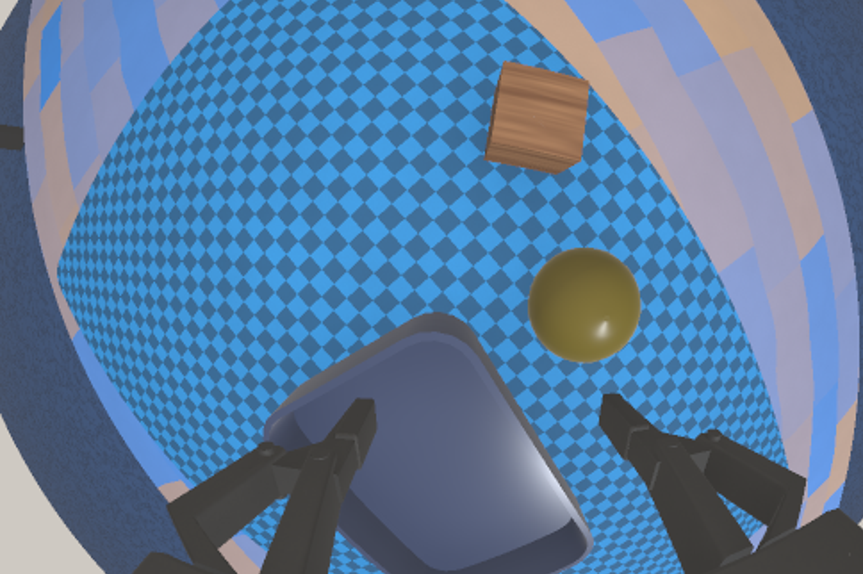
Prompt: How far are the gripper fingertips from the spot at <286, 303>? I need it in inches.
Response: 4.0 inches

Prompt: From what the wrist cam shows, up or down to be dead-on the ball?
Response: up

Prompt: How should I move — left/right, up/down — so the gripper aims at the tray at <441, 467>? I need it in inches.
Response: left: 0.7 inches, down: 2.0 inches

